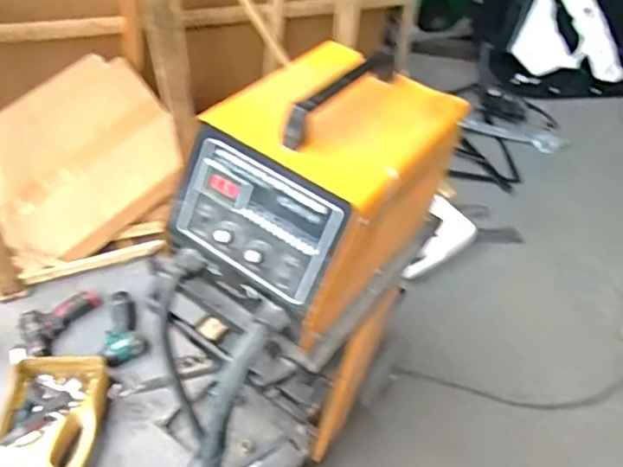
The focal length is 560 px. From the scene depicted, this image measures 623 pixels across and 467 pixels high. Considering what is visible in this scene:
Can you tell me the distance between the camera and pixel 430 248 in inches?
58.45

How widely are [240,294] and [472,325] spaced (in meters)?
0.880

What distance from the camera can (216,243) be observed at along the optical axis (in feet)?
2.598

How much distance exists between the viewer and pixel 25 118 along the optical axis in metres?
1.538

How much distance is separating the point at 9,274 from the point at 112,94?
57.9 cm

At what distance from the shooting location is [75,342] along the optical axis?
146.8cm

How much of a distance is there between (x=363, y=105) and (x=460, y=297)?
0.834 meters

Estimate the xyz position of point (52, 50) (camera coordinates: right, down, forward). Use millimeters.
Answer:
(-712, -503, 1530)

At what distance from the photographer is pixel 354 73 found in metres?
0.813

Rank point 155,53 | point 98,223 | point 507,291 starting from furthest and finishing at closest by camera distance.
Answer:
point 98,223
point 507,291
point 155,53

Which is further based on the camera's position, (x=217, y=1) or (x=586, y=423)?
(x=217, y=1)

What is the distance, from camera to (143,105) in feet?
5.435

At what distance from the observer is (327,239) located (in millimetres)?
736

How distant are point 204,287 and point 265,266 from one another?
137 mm

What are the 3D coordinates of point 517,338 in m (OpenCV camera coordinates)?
(0.560, 0.285, 1.511)

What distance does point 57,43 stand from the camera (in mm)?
1529

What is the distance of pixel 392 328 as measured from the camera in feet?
4.821

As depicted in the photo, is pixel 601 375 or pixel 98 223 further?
pixel 98 223

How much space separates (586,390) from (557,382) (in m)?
0.076

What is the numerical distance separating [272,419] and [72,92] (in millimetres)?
1059

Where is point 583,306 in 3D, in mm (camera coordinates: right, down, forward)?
(737, 198, 1508)

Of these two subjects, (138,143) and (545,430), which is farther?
(138,143)

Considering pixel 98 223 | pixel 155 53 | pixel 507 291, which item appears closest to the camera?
pixel 155 53
